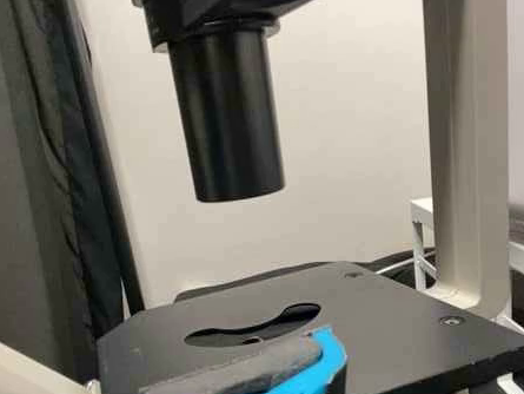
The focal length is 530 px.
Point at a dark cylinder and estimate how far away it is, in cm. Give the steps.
Pixel: (220, 64)
Edges: (214, 27), (243, 198)
Span in pixels = √((243 − 214)² + (198 − 27)²) = 173 px
Actual span ≈ 7.0 cm
Depth = focal length × actual span / span in pixels = 530 × 7.0 / 173 = 21.4 cm
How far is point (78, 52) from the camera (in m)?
0.742
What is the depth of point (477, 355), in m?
0.225
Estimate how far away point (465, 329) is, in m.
0.250
